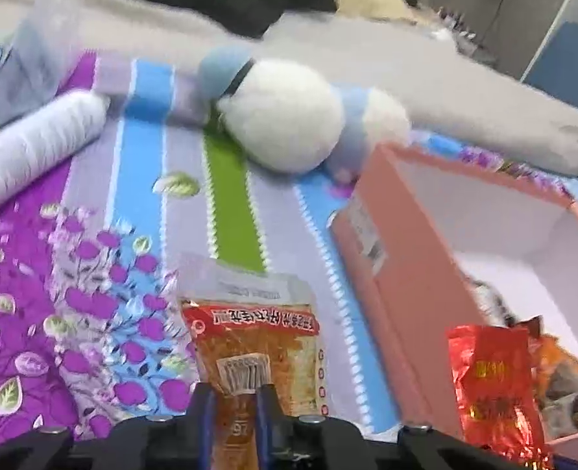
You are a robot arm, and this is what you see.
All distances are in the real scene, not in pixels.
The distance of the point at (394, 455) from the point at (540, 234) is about 0.612 m.
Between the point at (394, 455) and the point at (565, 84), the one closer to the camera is the point at (394, 455).
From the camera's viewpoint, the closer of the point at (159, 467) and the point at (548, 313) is the point at (159, 467).
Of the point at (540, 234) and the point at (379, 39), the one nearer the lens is the point at (540, 234).
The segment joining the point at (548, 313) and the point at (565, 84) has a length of 1.639 m.
